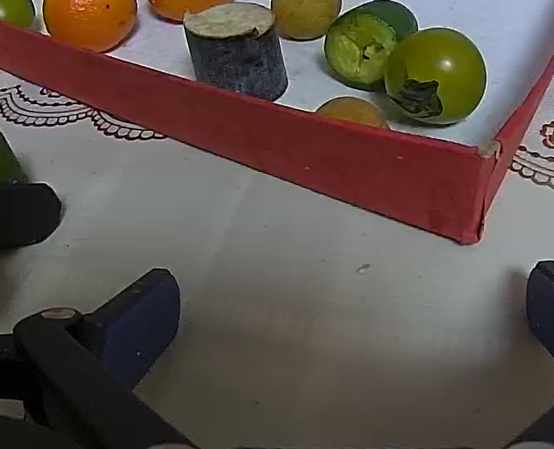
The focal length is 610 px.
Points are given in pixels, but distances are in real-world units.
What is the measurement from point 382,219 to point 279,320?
46 mm

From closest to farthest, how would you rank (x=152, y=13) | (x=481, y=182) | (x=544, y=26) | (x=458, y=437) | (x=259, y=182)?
(x=458, y=437), (x=481, y=182), (x=259, y=182), (x=544, y=26), (x=152, y=13)

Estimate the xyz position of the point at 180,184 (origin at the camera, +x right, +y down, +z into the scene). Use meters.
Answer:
(-0.032, -0.013, 0.204)

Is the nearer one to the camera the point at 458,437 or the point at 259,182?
the point at 458,437

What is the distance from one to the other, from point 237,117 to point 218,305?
57 mm

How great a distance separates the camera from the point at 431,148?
0.15 meters

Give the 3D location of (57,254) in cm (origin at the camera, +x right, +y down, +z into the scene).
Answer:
(-6.9, 1.1, 18.7)

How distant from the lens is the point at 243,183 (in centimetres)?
20.1

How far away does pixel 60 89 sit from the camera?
0.25 meters

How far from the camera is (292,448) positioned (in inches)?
5.22

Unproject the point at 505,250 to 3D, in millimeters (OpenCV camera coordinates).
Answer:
(65, 8, 170)

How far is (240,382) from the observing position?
0.492 ft

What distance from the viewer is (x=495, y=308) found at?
0.513 ft

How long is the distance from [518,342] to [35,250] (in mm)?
145

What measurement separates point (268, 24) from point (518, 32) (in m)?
0.11

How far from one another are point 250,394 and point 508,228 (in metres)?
0.09

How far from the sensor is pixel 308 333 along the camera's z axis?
0.16m

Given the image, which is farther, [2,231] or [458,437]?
[2,231]

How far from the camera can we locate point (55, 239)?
0.19 m

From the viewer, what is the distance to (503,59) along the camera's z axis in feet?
0.77

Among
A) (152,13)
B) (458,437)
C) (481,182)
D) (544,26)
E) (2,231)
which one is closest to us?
(458,437)

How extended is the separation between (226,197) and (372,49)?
0.08 meters

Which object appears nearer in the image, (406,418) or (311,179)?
(406,418)
